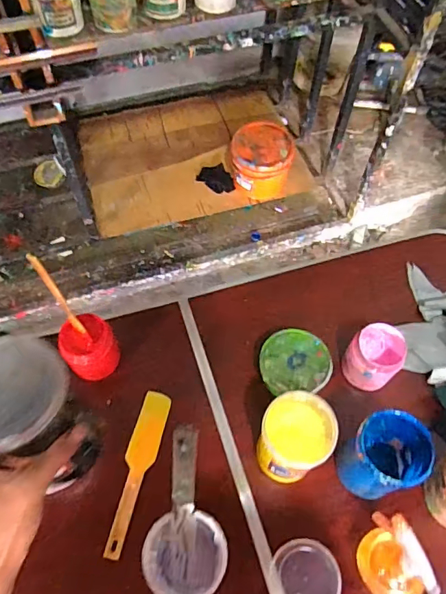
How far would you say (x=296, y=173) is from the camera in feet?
5.874

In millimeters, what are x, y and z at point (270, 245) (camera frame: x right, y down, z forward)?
(172, -184, 1698)

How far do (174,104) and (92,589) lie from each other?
187.6 centimetres

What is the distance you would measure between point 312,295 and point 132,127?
1.278m

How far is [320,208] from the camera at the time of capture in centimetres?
175.7

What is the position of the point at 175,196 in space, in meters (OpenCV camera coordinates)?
(-0.175, -0.374, 1.753)

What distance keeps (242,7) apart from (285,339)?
3.007 feet

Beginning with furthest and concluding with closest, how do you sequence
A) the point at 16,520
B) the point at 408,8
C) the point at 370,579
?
the point at 408,8
the point at 370,579
the point at 16,520

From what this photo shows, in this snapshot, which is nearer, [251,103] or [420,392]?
[420,392]

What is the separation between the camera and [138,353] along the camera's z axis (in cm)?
83.1

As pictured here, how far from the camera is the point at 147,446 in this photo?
75.0 centimetres

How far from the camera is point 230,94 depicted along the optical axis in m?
2.070

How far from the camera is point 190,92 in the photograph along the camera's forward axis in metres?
2.070

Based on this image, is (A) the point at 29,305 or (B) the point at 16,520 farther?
(A) the point at 29,305

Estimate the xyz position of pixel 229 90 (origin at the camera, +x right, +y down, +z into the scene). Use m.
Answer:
(0.029, -0.911, 2.084)

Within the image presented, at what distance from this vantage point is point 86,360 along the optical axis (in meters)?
0.747

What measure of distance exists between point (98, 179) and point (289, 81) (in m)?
0.857

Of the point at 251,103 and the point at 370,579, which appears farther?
the point at 251,103

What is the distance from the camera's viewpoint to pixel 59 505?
70.3 centimetres

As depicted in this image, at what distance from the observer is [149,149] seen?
1826 mm

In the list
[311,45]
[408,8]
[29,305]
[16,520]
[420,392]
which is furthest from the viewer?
[311,45]

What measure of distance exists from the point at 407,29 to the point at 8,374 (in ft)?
3.932

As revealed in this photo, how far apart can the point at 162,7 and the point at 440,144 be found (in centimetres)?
114.9
